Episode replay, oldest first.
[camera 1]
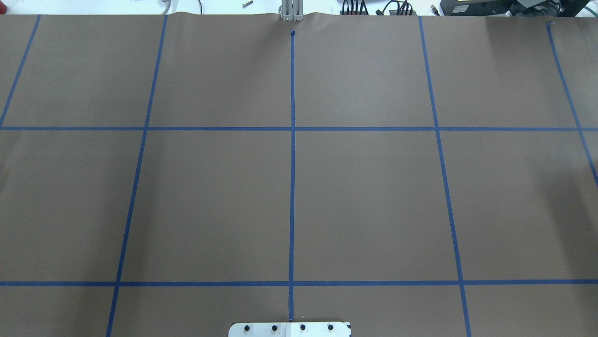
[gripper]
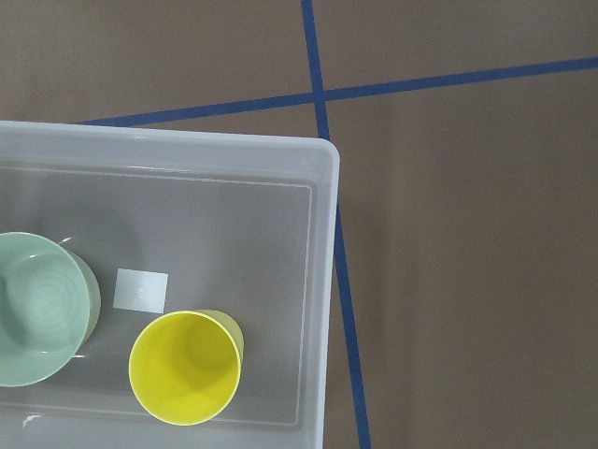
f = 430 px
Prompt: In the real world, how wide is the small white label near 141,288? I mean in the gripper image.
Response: About 5 cm

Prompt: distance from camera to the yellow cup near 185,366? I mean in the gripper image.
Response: About 37 cm

